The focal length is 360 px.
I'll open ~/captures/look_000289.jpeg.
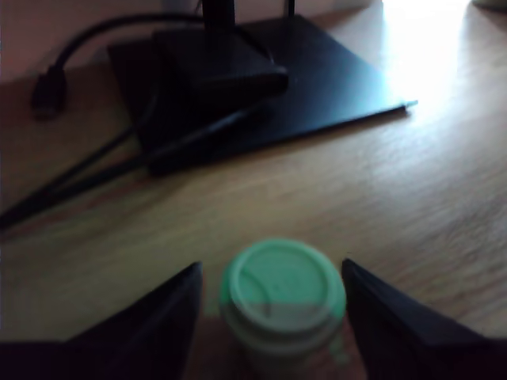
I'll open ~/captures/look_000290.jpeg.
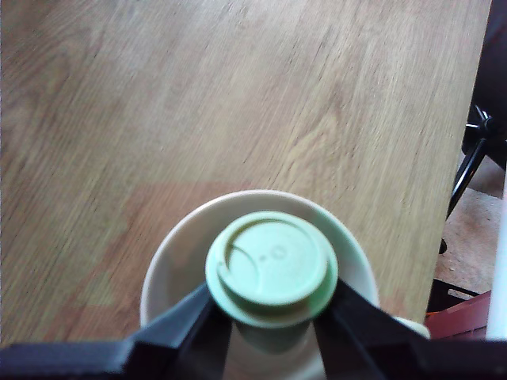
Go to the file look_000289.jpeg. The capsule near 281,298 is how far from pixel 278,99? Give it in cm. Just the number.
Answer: 16.3
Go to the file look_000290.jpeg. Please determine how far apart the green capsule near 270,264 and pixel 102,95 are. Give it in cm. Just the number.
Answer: 21.3
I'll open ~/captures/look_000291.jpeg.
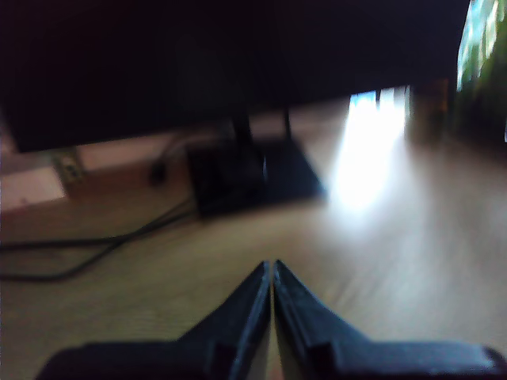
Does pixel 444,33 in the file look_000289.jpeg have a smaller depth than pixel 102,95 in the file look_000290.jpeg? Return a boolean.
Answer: false
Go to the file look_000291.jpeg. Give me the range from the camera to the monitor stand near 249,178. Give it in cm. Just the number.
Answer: 45.8
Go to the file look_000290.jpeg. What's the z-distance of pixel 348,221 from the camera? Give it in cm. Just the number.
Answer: 21.8
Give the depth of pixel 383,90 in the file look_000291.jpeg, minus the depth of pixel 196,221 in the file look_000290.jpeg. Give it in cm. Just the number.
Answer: 35.1
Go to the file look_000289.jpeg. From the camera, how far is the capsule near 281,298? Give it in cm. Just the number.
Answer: 9.9
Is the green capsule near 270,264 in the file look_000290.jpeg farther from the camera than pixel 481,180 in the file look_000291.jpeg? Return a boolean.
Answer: false
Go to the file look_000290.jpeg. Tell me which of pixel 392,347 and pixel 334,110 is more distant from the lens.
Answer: pixel 334,110
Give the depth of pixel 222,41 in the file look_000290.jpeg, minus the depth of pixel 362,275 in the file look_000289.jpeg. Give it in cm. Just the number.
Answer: 16.0
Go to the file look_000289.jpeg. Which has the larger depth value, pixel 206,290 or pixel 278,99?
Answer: pixel 278,99
